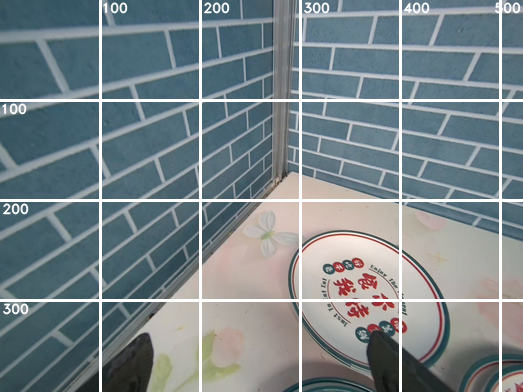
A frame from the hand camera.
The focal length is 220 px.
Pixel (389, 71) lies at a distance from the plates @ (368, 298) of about 37 cm.
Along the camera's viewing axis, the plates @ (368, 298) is 30 cm out.
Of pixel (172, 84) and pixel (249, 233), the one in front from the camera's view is pixel (172, 84).
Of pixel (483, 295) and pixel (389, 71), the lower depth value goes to pixel (483, 295).
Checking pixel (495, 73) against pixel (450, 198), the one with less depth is pixel (495, 73).
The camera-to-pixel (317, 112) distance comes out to 51 cm.
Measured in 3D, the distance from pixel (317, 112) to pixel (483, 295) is 42 cm.
